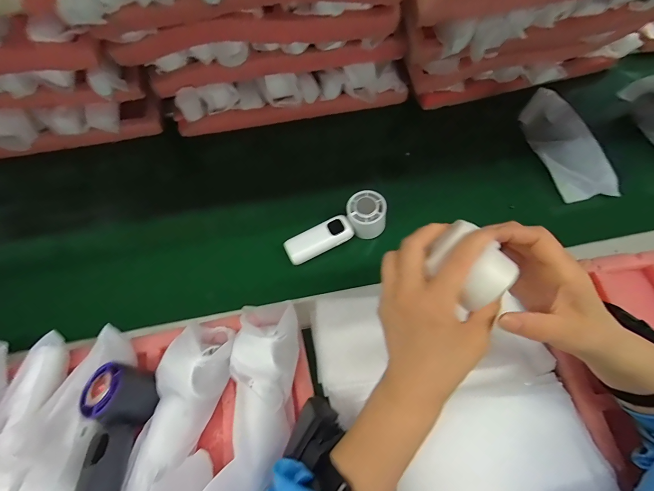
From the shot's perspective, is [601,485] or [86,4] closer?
[601,485]

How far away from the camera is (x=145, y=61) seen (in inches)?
19.01

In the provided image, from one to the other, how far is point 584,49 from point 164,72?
763mm

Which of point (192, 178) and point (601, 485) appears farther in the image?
point (192, 178)

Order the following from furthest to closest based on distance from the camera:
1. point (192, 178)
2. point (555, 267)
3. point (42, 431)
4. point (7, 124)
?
point (192, 178), point (7, 124), point (42, 431), point (555, 267)

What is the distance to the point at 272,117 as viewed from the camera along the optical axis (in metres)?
0.582

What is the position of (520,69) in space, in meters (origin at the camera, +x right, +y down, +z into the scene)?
(0.356, -0.323, 0.573)

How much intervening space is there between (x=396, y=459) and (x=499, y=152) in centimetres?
56.7

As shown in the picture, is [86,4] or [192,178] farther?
[192,178]

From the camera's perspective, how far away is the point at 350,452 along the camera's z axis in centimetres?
25.6

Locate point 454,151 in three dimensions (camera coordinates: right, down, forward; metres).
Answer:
(0.271, -0.199, 0.663)

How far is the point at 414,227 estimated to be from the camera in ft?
2.423

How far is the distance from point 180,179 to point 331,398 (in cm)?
56.9

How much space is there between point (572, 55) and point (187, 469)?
0.889 metres

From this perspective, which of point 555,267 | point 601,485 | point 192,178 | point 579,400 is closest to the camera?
point 555,267

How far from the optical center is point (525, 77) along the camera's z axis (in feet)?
1.943

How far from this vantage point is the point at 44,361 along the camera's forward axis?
0.333 meters

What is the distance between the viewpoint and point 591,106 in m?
0.639

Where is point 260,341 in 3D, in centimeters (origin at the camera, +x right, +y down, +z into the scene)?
(-7.0, 10.2, 32.9)

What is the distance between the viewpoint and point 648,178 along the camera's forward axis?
1.868ft

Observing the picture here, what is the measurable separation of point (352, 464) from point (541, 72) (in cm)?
74.6

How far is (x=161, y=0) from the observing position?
0.382 meters

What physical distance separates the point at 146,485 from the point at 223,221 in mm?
566
